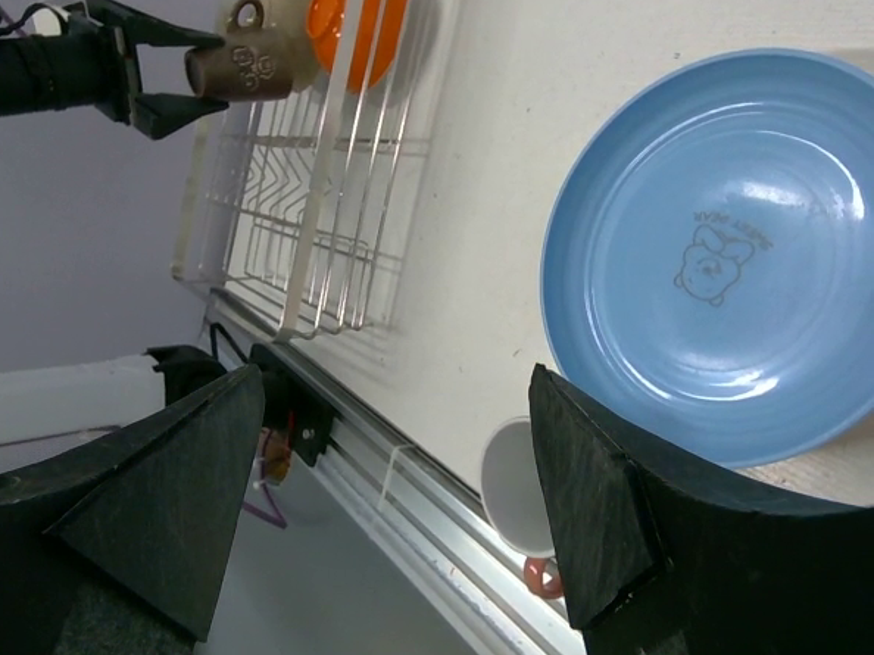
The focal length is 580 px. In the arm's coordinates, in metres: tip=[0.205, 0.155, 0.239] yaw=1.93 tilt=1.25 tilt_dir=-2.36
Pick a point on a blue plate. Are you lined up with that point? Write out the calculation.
Blue plate: pixel (708, 265)
Going straight down, the gripper lands at: (739, 393)
Error right in the image ≈ -0.010 m
Error up in the image ≈ 0.066 m
Image right, in the arm's axes = (cos(yaw), sin(yaw)) = (cos(1.93), sin(1.93)) = (-0.352, 0.936)
Image up, in the arm's axes = (-sin(yaw), cos(yaw)) = (-0.936, -0.352)
Move = error right * image right + error up * image up = -0.010 * (-0.352, 0.936) + 0.066 * (-0.936, -0.352) = (-0.058, -0.033) m
New position = tip + move = (0.205, 0.155) + (-0.058, -0.033) = (0.147, 0.122) m
Length of the move = sqrt((-0.058)^2 + (-0.033)^2) = 0.067 m
Lined up (within 0.02 m)? 0.067 >= 0.02, so no
